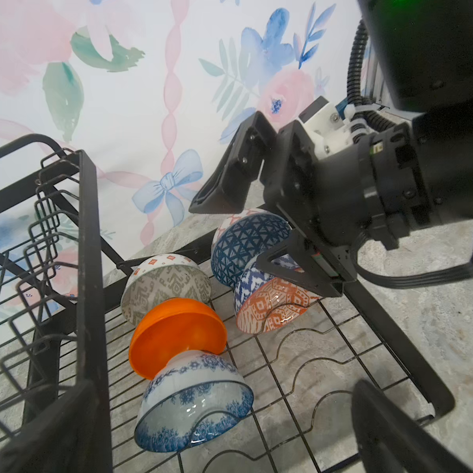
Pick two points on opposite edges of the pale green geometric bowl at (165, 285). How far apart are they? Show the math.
Real span ≈ 10.5 cm
Edge pixels: (121, 297), (204, 272)
Span in pixels = √((204 − 121)² + (297 − 272)²) = 87 px
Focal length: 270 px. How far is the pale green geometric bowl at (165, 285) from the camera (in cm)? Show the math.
Distance = focal length × real span ÷ span in pixels = 270 × 10.5 ÷ 87 = 32.6 cm
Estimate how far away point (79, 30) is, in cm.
32.0
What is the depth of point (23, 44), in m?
0.303
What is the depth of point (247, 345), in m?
0.344
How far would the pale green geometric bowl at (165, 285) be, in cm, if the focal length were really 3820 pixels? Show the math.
Distance = focal length × real span ÷ span in pixels = 3820 × 10.5 ÷ 87 = 461.0 cm
